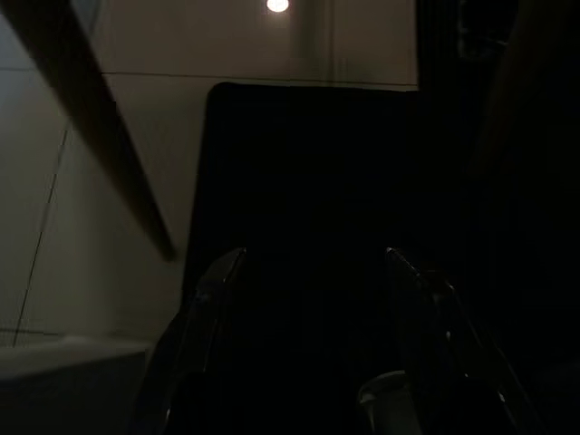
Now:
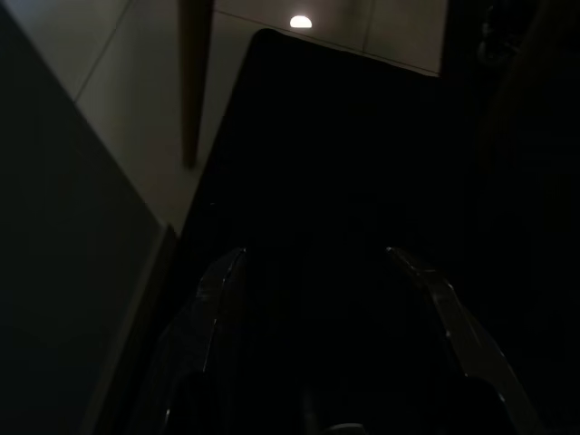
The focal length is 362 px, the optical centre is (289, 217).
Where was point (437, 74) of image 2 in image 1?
[416, 87]
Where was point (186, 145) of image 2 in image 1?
[158, 247]
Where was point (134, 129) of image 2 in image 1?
[106, 229]
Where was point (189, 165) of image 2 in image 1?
[169, 257]
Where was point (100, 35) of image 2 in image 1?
[52, 132]
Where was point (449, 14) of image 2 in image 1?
[418, 12]
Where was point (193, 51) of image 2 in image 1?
[127, 185]
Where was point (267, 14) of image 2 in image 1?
[219, 63]
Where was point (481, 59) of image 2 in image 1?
[463, 59]
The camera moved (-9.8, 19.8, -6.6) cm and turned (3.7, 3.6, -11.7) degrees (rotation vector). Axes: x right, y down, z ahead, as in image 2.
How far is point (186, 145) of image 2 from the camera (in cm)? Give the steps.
In image 1: (158, 247)
Lens distortion: small
Without the rotation = (158, 247) rotated by (-3.7, -3.6, 11.7) degrees = (125, 241)
Parallax in y = 241 − 145 = 96 px
Pixels from centre = 241 − 217 = 24 px
Depth = (focal length × move down − pixels from centre × move ahead) / parallax = (362 × 19.8 − 24 × (-6.6)) / 96 = (7167.6 − (-158.4)) / 96 = 7326 / 96 = 76.3 cm
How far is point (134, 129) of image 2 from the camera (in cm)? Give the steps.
In image 1: (106, 229)
Lens distortion: small
Without the rotation = (106, 229) rotated by (-3.7, -3.6, 11.7) degrees = (75, 212)
Parallax in y = 212 − 129 = 83 px
Pixels from centre = 212 − 217 = -5 px
Depth = (focal length × move down − pixels from centre × move ahead) / parallax = (362 × 19.8 − (-5) × (-6.6)) / 83 = (7167.6 − 33) / 83 = 7134.6 / 83 = 86.0 cm
